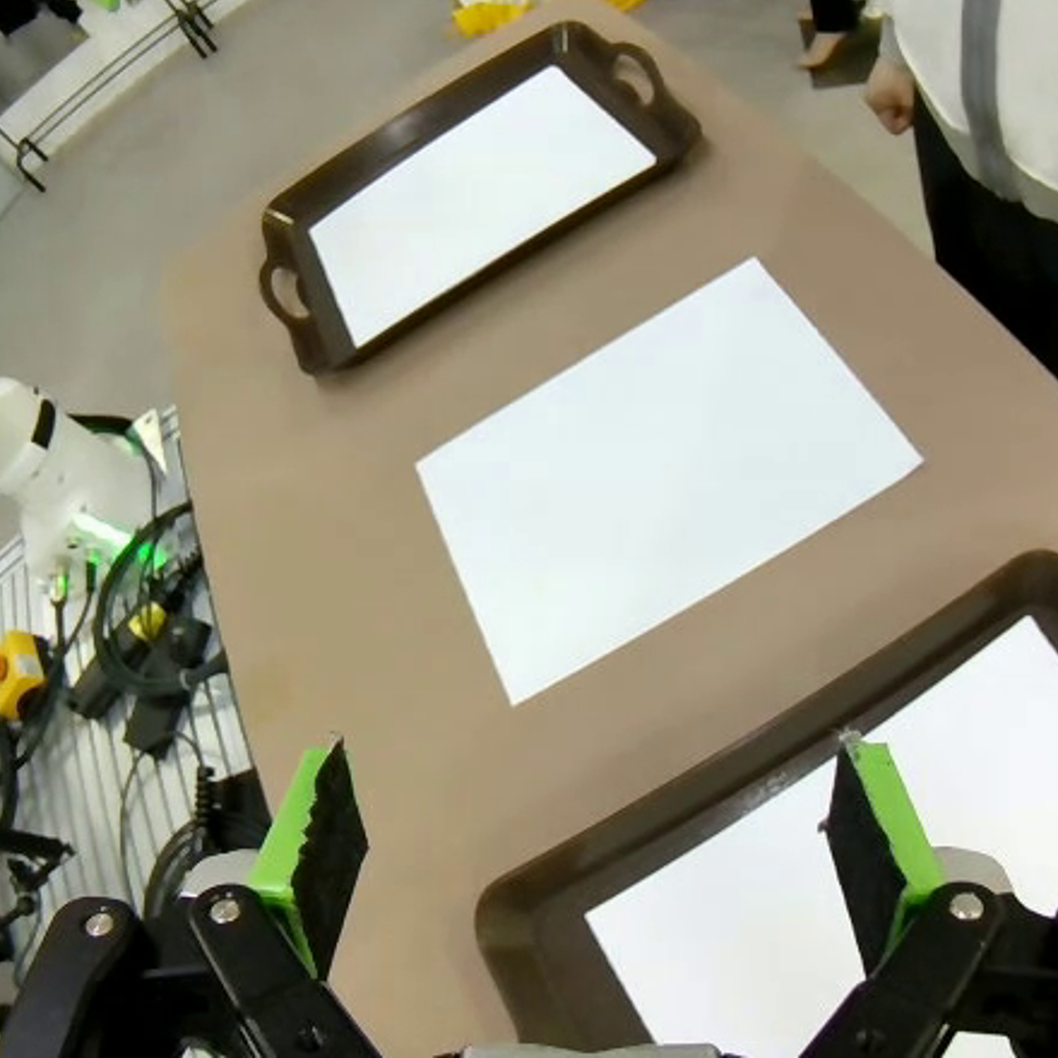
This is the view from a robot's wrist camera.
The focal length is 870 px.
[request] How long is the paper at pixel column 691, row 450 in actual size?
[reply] 0.295 m
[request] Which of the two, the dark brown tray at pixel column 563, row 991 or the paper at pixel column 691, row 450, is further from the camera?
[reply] The paper
